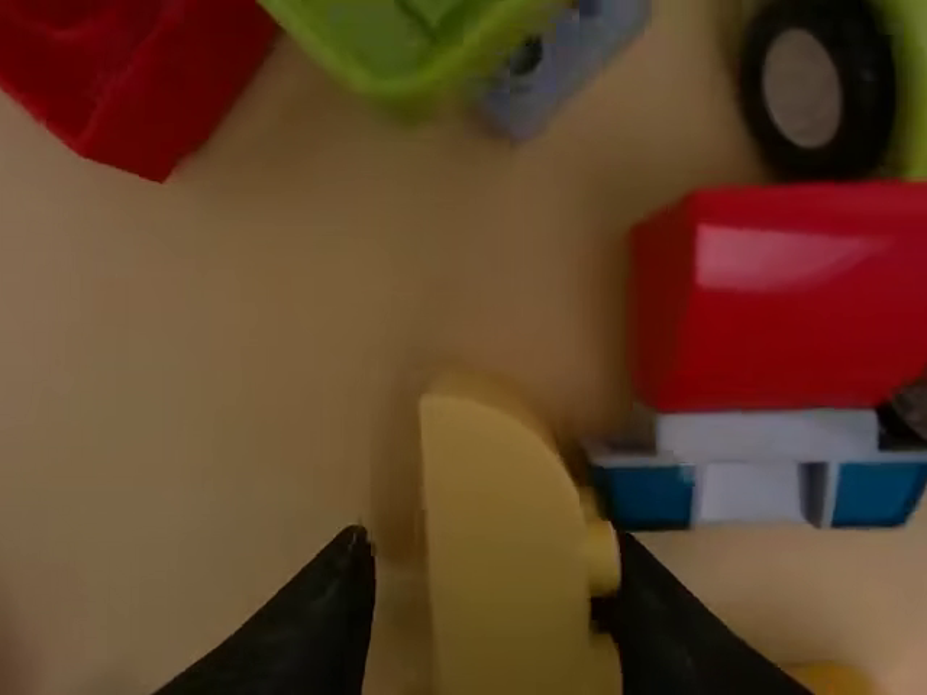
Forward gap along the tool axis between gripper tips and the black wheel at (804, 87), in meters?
Approx. 0.018 m
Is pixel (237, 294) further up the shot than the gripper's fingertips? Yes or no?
Yes
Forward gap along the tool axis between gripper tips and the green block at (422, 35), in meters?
Approx. 0.019 m
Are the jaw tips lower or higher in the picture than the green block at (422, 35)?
Lower
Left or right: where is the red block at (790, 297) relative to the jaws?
Right
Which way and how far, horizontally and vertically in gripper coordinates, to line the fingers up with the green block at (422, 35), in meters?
0.008 m to the left, then 0.078 m up
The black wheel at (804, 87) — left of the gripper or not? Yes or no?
No
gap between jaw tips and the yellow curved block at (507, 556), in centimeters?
Approx. 2.0 cm
